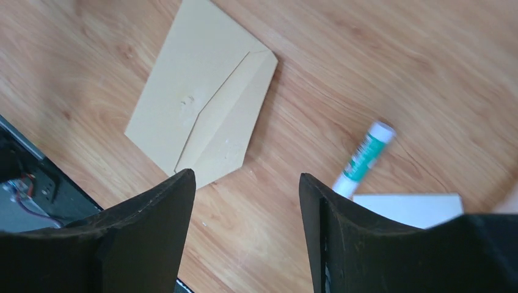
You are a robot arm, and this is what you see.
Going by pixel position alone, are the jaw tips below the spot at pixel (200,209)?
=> no
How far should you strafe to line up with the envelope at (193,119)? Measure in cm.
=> 7.2 cm left
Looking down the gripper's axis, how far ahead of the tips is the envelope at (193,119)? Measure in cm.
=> 14.8 cm
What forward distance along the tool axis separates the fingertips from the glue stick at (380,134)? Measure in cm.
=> 7.5 cm
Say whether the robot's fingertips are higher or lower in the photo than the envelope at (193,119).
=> lower
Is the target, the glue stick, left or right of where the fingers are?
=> right
